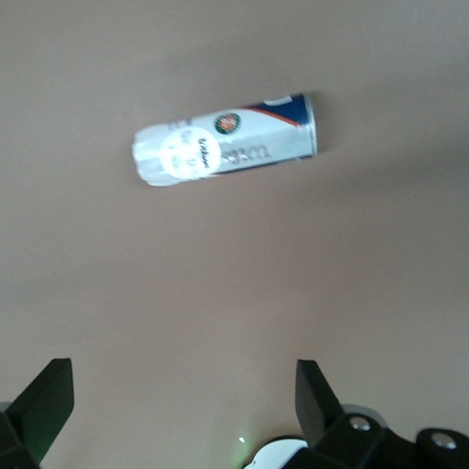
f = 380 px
<question>Estimate depth: the can. A rough figure will do.</question>
<answer>Close to 43 cm.</answer>
<question>right shift needed to reach the can? (yes/no)</question>
<answer>Yes</answer>
